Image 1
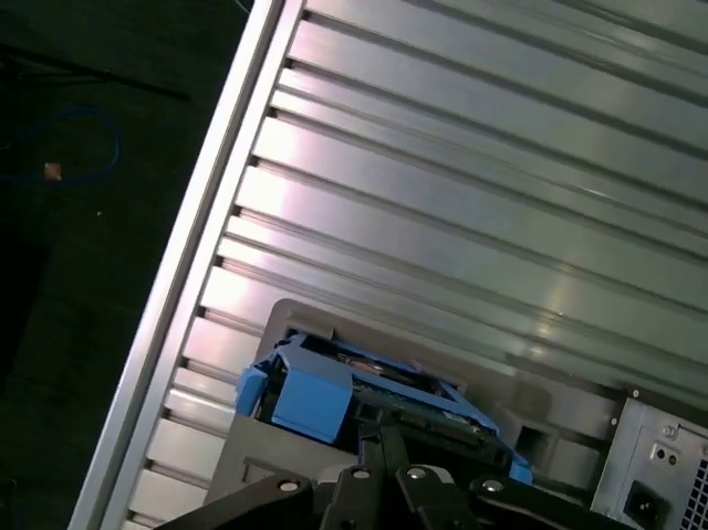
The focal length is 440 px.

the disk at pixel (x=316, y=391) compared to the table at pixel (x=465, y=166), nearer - The disk.
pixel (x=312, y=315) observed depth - 32.1 centimeters.
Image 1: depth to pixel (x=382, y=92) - 33.3 centimeters.
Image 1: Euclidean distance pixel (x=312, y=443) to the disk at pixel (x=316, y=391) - 16.7 centimeters.
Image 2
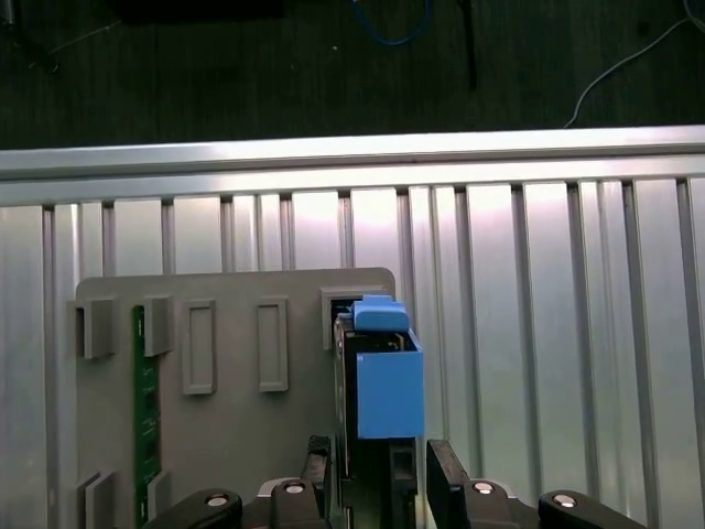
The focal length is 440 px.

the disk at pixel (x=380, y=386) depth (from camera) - 13.0 centimeters.
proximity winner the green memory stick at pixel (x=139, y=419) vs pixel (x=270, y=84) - The green memory stick at pixel (x=139, y=419).
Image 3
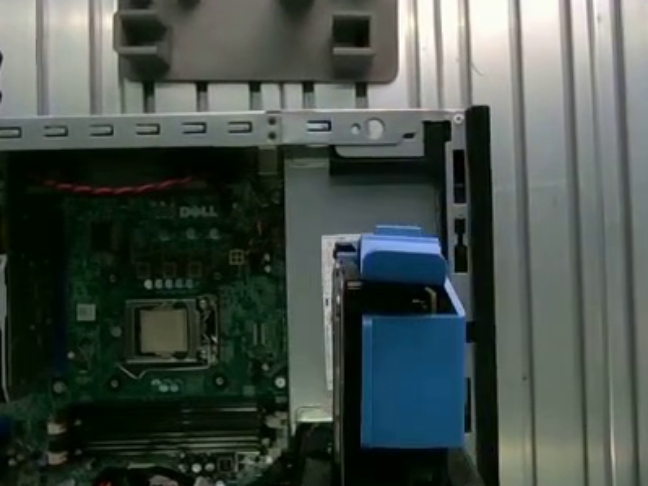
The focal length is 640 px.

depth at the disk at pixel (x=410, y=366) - 12.0 centimeters.
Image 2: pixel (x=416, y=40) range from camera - 115.0 centimeters.
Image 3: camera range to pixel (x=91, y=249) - 46.3 centimeters.
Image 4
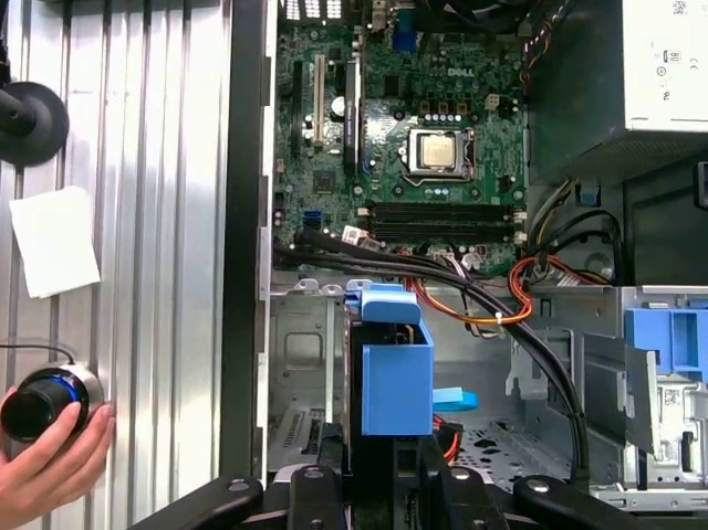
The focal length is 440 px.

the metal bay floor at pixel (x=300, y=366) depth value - 42.4 centimeters.
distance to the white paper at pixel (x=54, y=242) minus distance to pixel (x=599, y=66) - 10.4 centimeters.
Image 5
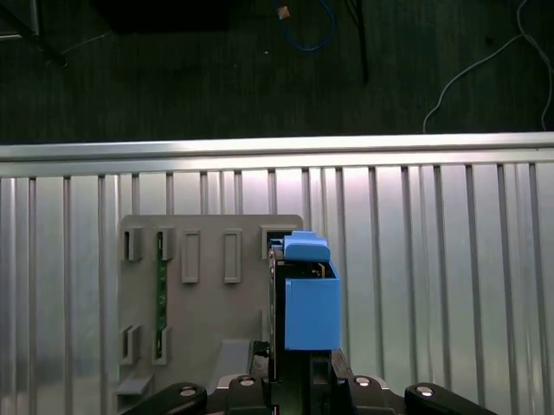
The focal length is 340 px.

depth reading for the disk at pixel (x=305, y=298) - 11.5 centimeters.
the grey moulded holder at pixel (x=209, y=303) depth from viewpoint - 38.4 centimeters.
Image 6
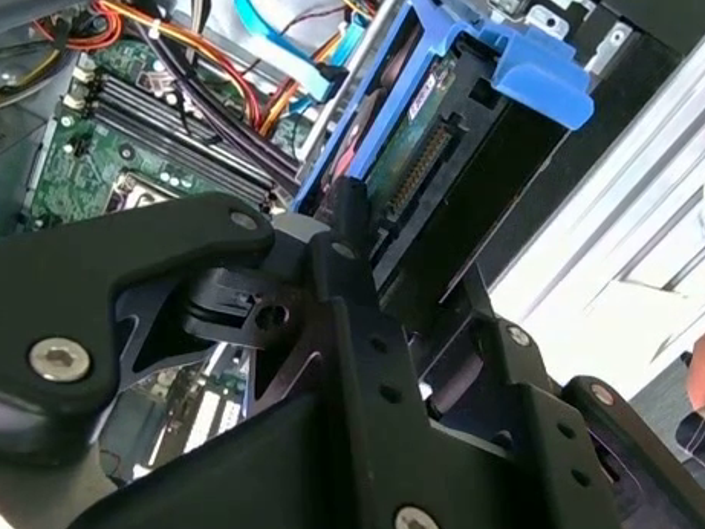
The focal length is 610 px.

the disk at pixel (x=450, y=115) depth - 12.9 centimeters.
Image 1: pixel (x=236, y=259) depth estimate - 32.8 centimeters.
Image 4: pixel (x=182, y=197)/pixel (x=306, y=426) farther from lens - Pixel (x=182, y=197).
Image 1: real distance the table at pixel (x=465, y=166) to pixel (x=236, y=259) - 18.7 centimeters.
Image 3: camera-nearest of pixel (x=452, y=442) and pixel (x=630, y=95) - Pixel (x=452, y=442).
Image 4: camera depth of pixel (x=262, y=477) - 25.8 centimeters.
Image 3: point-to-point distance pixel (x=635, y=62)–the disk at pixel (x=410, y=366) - 45.2 centimeters.
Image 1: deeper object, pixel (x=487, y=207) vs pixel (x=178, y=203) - Pixel (x=178, y=203).
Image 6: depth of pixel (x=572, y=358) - 51.4 centimeters.
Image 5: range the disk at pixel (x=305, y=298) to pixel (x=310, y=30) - 134.4 centimeters.
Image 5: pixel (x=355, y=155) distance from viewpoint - 40.7 centimeters.
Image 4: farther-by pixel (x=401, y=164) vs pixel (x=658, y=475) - 14.7 centimeters.
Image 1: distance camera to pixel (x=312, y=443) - 31.4 centimeters.
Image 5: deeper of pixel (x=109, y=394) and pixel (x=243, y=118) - Pixel (x=243, y=118).
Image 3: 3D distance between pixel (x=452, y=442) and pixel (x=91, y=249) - 39.2 centimeters.
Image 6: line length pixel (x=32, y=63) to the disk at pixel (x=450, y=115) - 36.5 centimeters.
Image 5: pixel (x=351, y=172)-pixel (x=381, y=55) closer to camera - Pixel (x=351, y=172).
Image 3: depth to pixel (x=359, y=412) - 12.7 centimeters.
